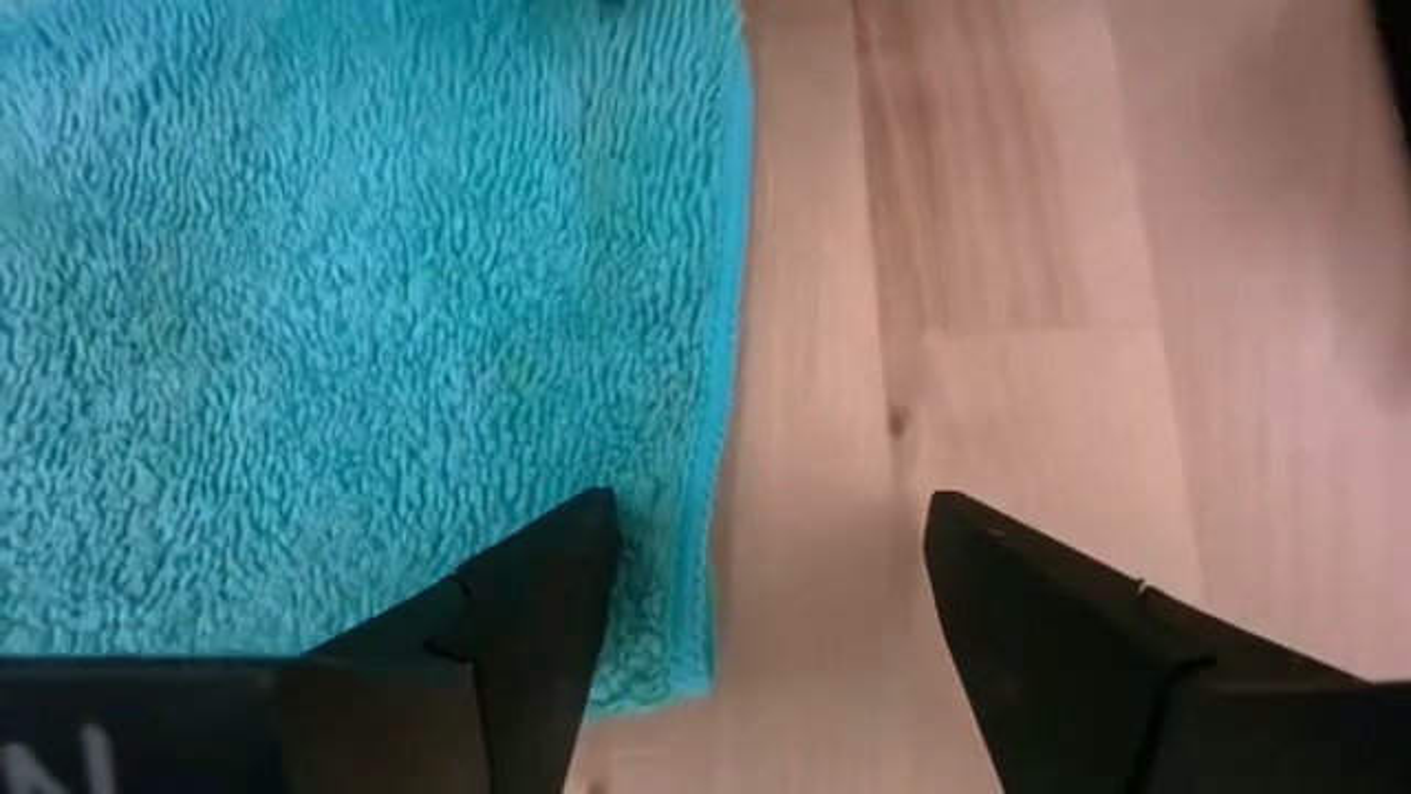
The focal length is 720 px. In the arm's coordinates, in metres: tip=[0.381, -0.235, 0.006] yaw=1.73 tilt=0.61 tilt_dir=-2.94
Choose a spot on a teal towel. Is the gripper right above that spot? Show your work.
Teal towel: pixel (375, 208)
Going straight down, the gripper lands at: (774, 532)
Gap right in the image ≈ -0.068 m
Gap up in the image ≈ 0.055 m
Image right, in the arm's axes = (cos(yaw), sin(yaw)) = (cos(1.73), sin(1.73)) = (-0.159, 0.987)
Image up, in the arm's axes = (-sin(yaw), cos(yaw)) = (-0.987, -0.159)
Move = gap right · image right + gap up · image up = -0.068 · (-0.159, 0.987) + 0.055 · (-0.987, -0.159) = (-0.043, -0.076) m
Target = tip + move = (0.381, -0.235) + (-0.043, -0.076) = (0.338, -0.311) m
Length of the move = √((-0.043)² + (-0.076)²) = 0.087 m
Lined up (within 0.02 m)? 0.087 ≥ 0.02, so no
